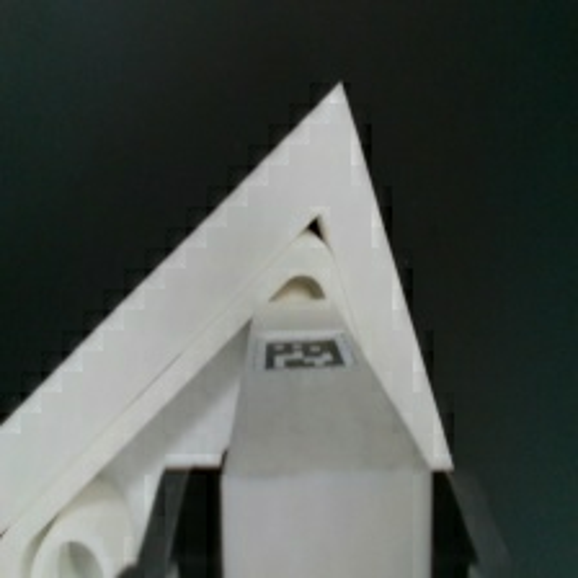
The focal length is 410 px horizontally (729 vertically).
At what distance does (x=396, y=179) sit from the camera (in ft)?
0.613

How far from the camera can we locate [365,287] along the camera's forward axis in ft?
0.532

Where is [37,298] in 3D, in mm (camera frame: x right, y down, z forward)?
(-113, 3, 181)

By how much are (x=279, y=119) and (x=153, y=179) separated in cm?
5.8

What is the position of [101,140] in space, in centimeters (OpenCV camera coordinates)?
(-8.3, -3.5, 17.7)

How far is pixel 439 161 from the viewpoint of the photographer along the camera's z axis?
0.615 ft

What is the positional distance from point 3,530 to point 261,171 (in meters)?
0.129

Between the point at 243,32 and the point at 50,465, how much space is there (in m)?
0.127

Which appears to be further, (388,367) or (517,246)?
(517,246)

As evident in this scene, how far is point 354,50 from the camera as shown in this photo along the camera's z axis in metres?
0.181

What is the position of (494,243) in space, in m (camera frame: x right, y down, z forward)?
(0.094, -0.011, 0.192)

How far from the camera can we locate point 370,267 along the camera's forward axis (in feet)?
0.530

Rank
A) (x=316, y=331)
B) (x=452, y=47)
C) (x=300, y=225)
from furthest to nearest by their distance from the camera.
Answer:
(x=452, y=47) > (x=300, y=225) > (x=316, y=331)

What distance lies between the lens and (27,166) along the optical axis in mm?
176

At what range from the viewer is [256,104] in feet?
0.591

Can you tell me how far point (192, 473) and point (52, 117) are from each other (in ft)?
0.448

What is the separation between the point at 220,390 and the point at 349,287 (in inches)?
2.65

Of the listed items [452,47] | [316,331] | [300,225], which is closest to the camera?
[316,331]

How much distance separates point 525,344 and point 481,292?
27 mm

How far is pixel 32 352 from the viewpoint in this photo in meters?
0.182

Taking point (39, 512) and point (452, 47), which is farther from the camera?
point (452, 47)

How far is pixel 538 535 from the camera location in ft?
0.673

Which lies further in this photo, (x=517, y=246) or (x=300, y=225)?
(x=517, y=246)
